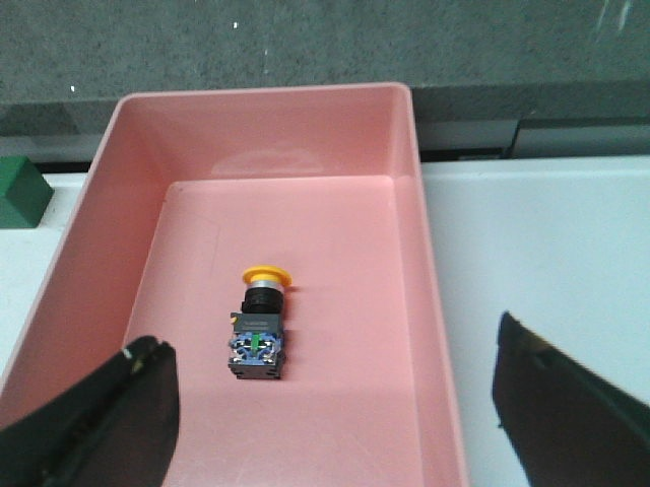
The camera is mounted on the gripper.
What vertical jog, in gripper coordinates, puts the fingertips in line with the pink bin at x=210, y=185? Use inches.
Shift 2.2 inches down.
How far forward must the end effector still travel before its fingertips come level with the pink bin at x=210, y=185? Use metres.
0.368 metres along the approach axis.
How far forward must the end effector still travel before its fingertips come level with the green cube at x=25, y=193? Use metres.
0.339 metres along the approach axis.
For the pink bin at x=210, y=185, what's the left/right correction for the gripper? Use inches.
About 4.4 inches left, I think.
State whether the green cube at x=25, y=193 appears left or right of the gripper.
Hmm, left.
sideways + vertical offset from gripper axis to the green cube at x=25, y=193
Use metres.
You'd move 0.273 metres left and 0.056 metres down.
